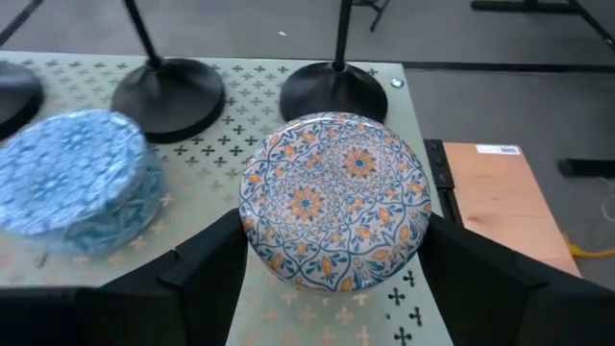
width (the patterned round candle at (336, 205)): 0.062 m
